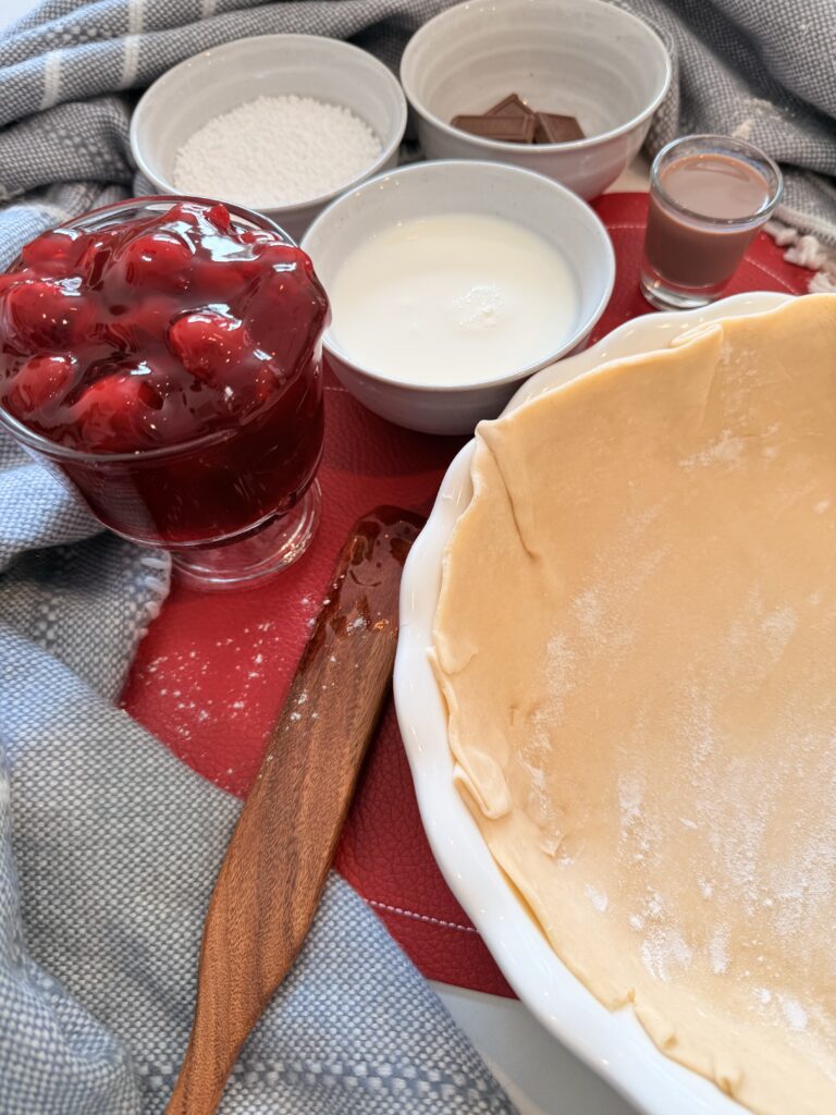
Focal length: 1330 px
Depth-wise, which is further back, the spot at pixel (580, 719) or the chocolate chunk at (498, 127)?
the chocolate chunk at (498, 127)
What's the camera depth reading for the spot at pixel (135, 14)? Roughly is fine. Say it as you would aloud.
fifty-five centimetres
Depth reading at the glass shot glass at (702, 218)? Roughly is fine. Say it as you would aloud.
fifty centimetres
Is it the white ceramic bowl at (460, 198) or the spot at pixel (545, 946) that's closer to the camera?
the spot at pixel (545, 946)
Camera-to-spot at pixel (775, 748) range? Roughly is fine. Say it as you would aloud.
forty-two centimetres
Measure the chocolate chunk at (498, 127) to the glass shot glass at (702, 218), straight line. Roughly is fine. Say it as you would aloud.
ten centimetres
